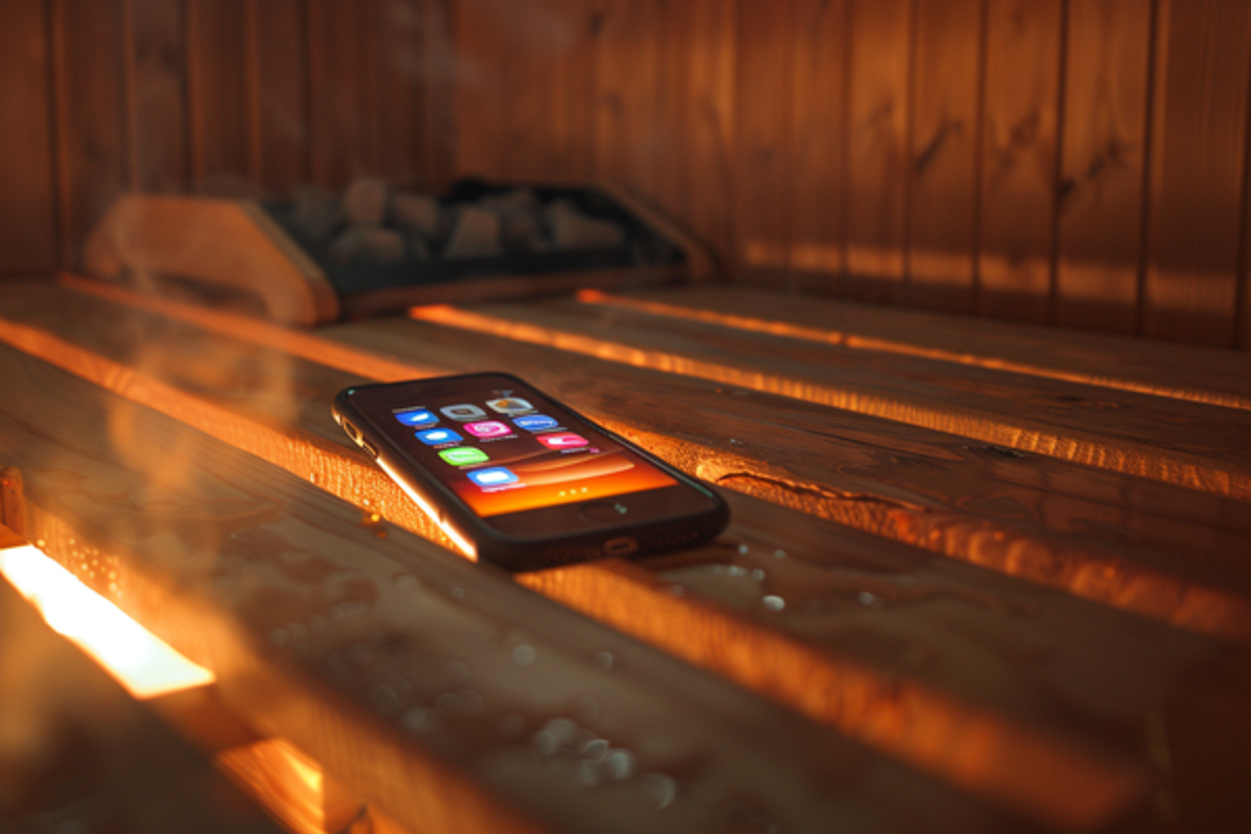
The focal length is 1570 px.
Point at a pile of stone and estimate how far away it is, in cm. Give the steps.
Pixel: (443, 224)
Endpoints: (288, 219), (622, 228)
Size in the image = √((622 − 288)² + (228 − 219)²) = 334 px
Physical size ≈ 23.3 cm
Distance = focal length × physical size / size in the image = 1570 × 23.3 / 334 = 109.5 cm
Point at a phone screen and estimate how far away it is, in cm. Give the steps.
Pixel: (511, 449)
Endpoints: (368, 413), (674, 484)
Size in the image = √((674 − 368)² + (484 − 413)²) = 314 px
Physical size ≈ 10.5 cm
Distance = focal length × physical size / size in the image = 1570 × 10.5 / 314 = 52.5 cm
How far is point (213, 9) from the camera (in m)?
1.315
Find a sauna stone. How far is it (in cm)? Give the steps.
Pixel: (580, 228)
Endpoints: (545, 217), (624, 242)
Size in the image = √((624 − 545)² + (242 − 217)²) = 83 px
Physical size ≈ 6.0 cm
Distance = focal length × physical size / size in the image = 1570 × 6.0 / 83 = 113.5 cm
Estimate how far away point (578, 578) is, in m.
0.462
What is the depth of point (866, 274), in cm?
107.9
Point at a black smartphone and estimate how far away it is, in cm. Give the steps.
Pixel: (522, 474)
Endpoints: (334, 407), (718, 532)
Size in the image = √((718 − 334)² + (532 − 407)²) = 404 px
Physical size ≈ 12.9 cm
Distance = focal length × physical size / size in the image = 1570 × 12.9 / 404 = 50.1 cm
